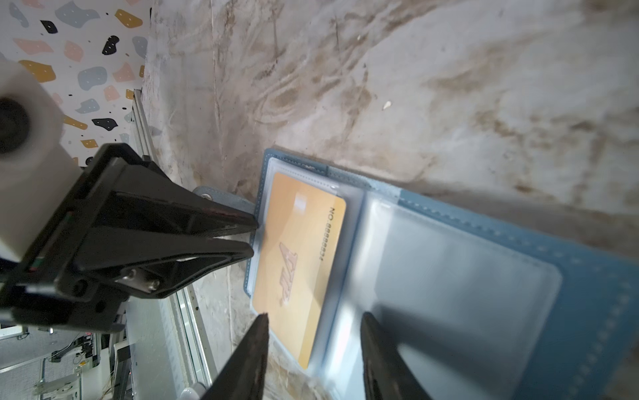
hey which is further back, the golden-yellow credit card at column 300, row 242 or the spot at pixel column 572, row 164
the golden-yellow credit card at column 300, row 242
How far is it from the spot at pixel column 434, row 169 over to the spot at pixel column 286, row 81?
0.105 meters
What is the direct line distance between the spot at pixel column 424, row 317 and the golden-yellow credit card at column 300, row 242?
0.062 meters
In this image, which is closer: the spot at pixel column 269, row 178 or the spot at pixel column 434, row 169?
the spot at pixel column 434, row 169
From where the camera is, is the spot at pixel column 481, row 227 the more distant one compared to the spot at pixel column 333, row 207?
no
